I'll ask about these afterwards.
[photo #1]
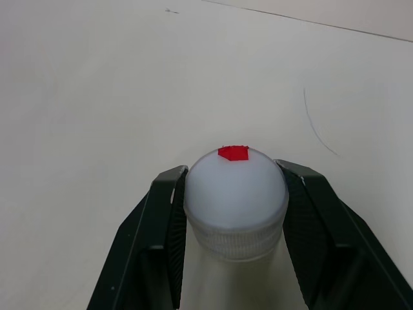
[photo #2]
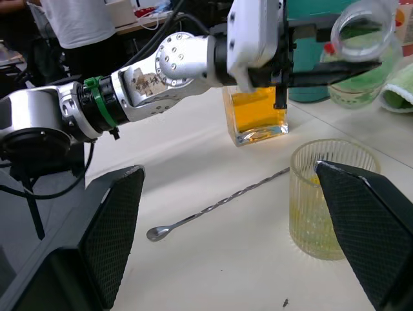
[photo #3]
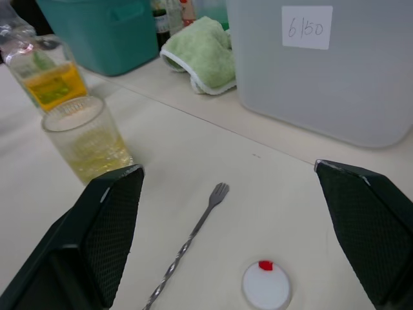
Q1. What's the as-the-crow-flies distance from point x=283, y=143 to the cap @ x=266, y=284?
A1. 7.1 inches.

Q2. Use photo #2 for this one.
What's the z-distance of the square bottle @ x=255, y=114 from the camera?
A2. 14.9 inches.

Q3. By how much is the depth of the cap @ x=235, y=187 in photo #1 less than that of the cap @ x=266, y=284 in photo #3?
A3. 4.5 inches.

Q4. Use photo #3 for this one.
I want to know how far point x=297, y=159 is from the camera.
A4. 11.8 inches.

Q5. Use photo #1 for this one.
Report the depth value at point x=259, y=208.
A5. 2.9 inches.

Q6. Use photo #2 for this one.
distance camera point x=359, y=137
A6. 14.4 inches.

